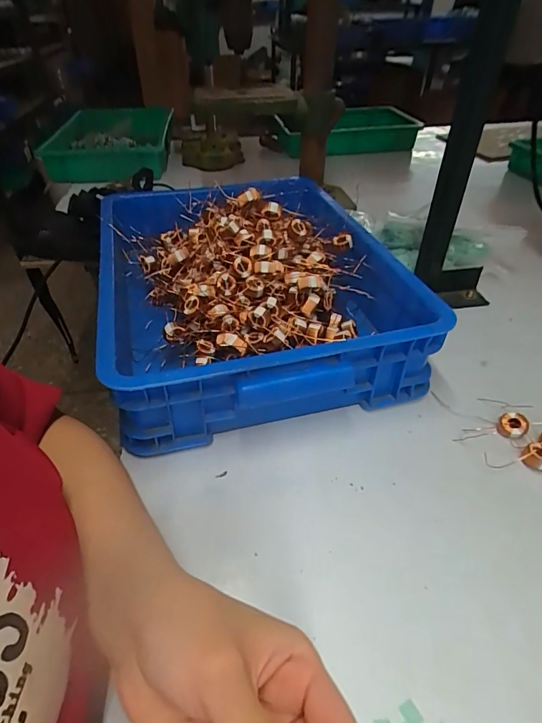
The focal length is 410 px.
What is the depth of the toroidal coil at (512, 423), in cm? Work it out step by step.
Opposite edges: (496, 425), (529, 425)
True size ≈ 3.2 cm
Size in pixels = 529 - 496 = 33 px
Depth = focal length * true size / size in pixels = 410 * 3.2 / 33 = 39.8 cm
